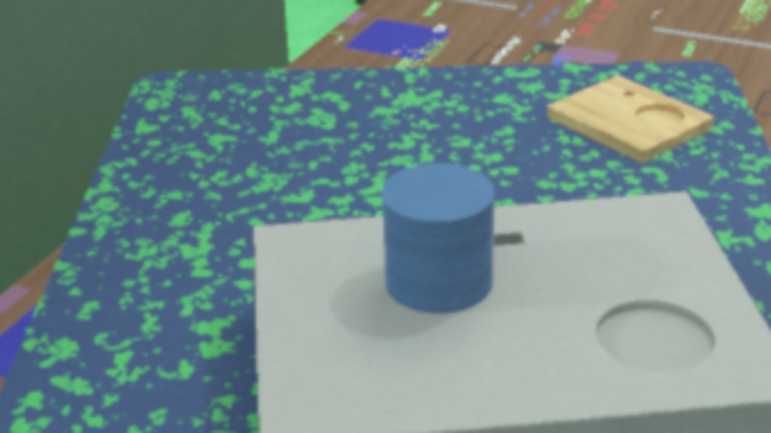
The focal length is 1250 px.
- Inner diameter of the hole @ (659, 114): 3.1 centimeters
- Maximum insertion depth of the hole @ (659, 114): 0.5 centimeters
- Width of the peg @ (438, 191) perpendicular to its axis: 4.8 centimeters
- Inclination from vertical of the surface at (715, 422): 0°
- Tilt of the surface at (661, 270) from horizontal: 0°
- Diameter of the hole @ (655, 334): 4.9 centimeters
